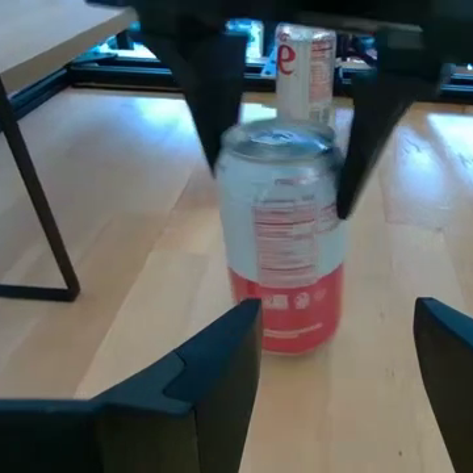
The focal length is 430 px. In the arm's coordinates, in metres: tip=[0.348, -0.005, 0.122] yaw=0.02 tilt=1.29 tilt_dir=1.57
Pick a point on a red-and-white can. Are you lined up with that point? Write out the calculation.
Red-and-white can: at (306, 45)
Where the gripper would land, going straight down: below the picture
Offset right in the picture ≈ 0.001 m
Offset up in the picture ≈ 0.399 m
Picture right, in the arm's axes = (cos(yaw), sin(yaw)) = (cos(0.02), sin(0.02)) = (1.000, 0.020)
Picture up, in the arm's axes = (-sin(yaw), cos(yaw)) = (-0.020, 1.000)
Move = offset right × picture right + offset up × picture up = 0.001 × (1.000, 0.020) + 0.399 × (-0.020, 1.000) = (-0.007, 0.399) m
Goal = tip + move = (0.348, -0.005) + (-0.007, 0.399) = (0.341, 0.394) m
Distance to move = √((-0.007)² + 0.399²) = 0.399 m
Lined up (within 0.02 m)? 0.399 ≥ 0.02, so no
